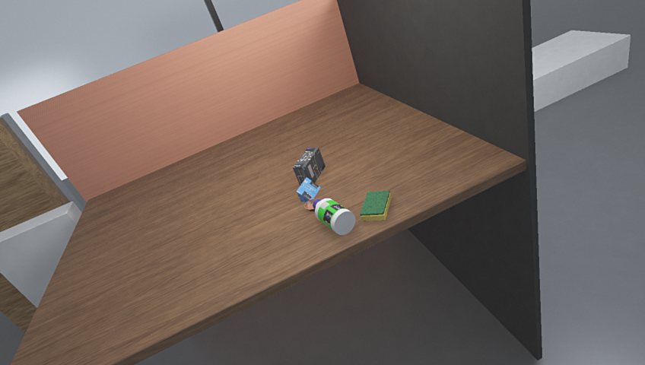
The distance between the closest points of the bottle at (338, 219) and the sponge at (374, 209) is 1.8 centimetres.
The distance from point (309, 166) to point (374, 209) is 30.1 centimetres.
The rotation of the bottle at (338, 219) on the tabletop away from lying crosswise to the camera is 58°.
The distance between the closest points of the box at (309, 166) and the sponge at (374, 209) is 21.8 centimetres.
